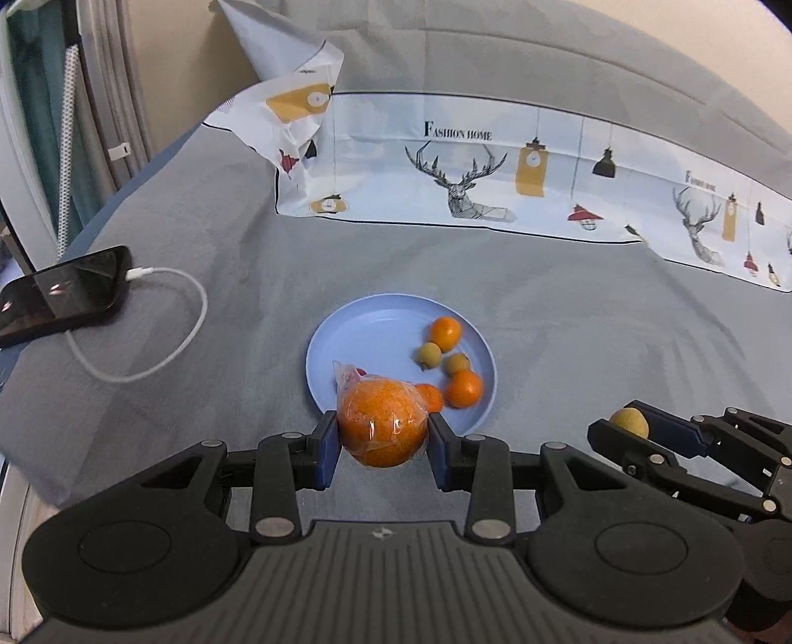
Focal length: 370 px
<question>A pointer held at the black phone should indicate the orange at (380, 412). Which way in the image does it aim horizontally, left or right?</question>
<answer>Right</answer>
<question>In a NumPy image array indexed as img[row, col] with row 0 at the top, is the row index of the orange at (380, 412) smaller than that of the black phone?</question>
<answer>No</answer>
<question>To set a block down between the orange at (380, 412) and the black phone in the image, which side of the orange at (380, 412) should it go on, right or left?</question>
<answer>Left</answer>
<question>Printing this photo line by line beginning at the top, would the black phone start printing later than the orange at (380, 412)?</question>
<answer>No</answer>
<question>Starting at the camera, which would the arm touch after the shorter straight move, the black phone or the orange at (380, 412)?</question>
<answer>The orange</answer>
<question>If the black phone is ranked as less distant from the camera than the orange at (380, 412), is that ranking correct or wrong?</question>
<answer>Wrong</answer>
